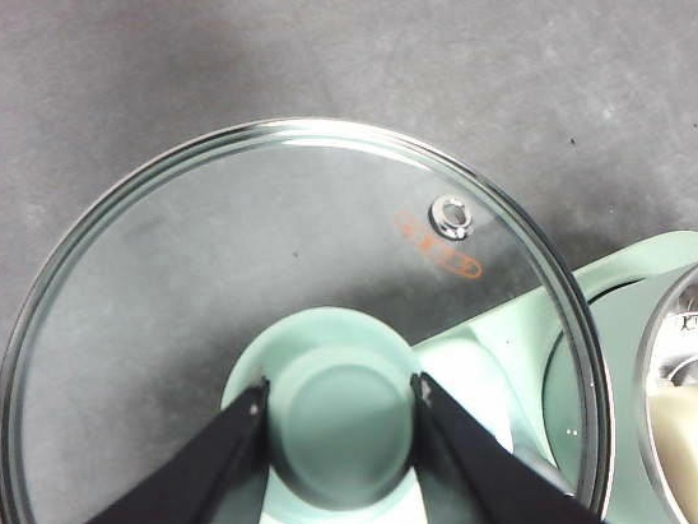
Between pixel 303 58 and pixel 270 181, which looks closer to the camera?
pixel 270 181

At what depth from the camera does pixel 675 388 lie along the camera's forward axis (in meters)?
0.29

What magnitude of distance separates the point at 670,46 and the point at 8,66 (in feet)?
1.60

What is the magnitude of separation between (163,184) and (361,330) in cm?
7.0

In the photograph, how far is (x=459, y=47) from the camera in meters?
0.44

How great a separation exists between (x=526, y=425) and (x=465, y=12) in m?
0.31

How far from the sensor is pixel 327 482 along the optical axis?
0.337 ft

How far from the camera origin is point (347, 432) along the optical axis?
0.10m

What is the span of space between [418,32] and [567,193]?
0.533ft

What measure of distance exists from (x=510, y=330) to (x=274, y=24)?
0.27 metres

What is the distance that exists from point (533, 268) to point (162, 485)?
0.12 meters

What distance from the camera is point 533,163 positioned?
0.42 m

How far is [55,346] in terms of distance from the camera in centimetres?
35.1

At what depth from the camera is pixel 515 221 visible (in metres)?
0.16

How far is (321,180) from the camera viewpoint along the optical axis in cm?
39.5

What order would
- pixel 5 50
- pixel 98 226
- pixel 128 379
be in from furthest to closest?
pixel 5 50, pixel 128 379, pixel 98 226

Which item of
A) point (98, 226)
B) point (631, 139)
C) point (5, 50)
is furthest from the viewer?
point (631, 139)

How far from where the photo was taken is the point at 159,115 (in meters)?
0.39

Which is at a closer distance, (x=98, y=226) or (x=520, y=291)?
(x=98, y=226)

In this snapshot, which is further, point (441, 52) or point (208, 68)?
point (441, 52)

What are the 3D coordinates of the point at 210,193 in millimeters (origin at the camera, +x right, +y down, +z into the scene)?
(-92, -46, 382)

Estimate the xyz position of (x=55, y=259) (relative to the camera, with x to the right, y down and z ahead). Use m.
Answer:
(-0.073, -0.001, 0.143)

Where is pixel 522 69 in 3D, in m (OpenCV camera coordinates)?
(0.131, -0.146, 0.439)
